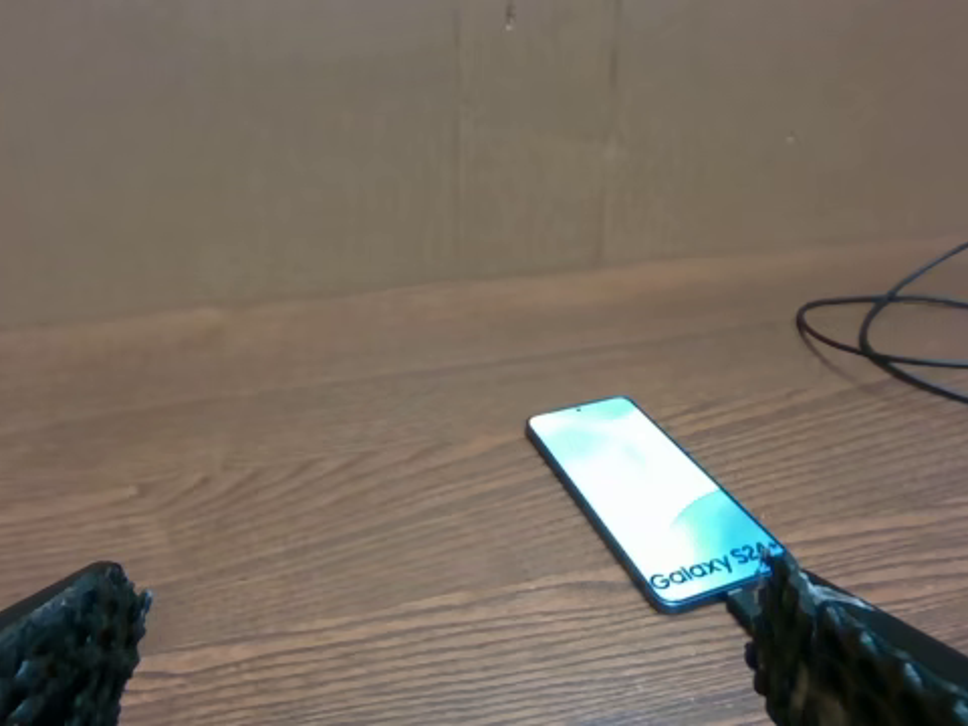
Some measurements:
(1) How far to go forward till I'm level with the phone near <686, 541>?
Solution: 0.183 m
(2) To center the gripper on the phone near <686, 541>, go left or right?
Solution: right
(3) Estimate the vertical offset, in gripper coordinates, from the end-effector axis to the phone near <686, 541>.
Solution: 0.150 m down
